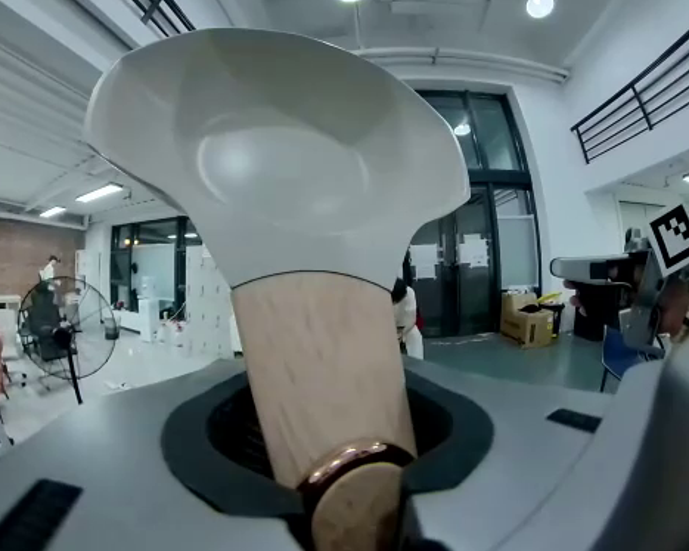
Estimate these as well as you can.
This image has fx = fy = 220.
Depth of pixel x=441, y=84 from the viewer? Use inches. About 134.8 in from the camera.
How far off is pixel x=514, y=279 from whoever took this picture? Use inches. 144.0 in, roughly.
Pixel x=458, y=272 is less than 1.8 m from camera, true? No
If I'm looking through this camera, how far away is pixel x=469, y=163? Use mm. Depth: 3685 mm.
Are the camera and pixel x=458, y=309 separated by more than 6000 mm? No
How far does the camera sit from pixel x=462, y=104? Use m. Roughly 3.638 m.
